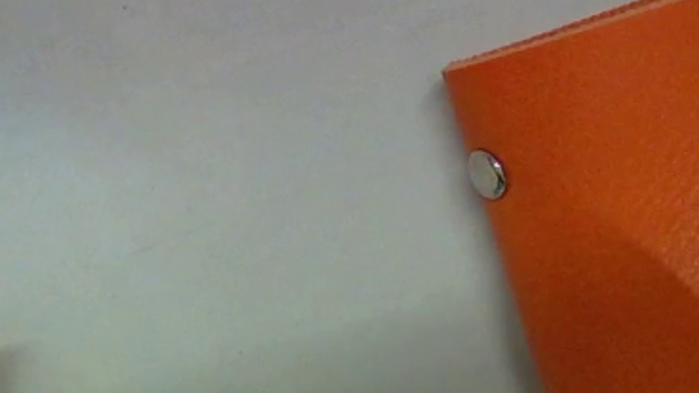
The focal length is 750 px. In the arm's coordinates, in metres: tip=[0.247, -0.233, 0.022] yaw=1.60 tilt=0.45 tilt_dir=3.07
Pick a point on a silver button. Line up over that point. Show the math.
Silver button: at (487, 173)
Where the gripper would land: (352, 347)
Gap right in the image ~ 0.017 m
Gap up in the image ~ 0.024 m
Image right, in the arm's axes = (cos(yaw), sin(yaw)) = (cos(1.60), sin(1.60)) = (-0.029, 1.000)
Image up, in the arm's axes = (-sin(yaw), cos(yaw)) = (-1.000, -0.029)
Move = gap right * image right + gap up * image up = 0.017 * (-0.029, 1.000) + 0.024 * (-1.000, -0.029) = (-0.024, 0.016) m
New position = tip + move = (0.247, -0.233) + (-0.024, 0.016) = (0.223, -0.217) m
Length of the move = sqrt((-0.024)**2 + 0.016**2) = 0.029 m
Lined up already (within 0.02 m)? 0.029 >= 0.02, so no
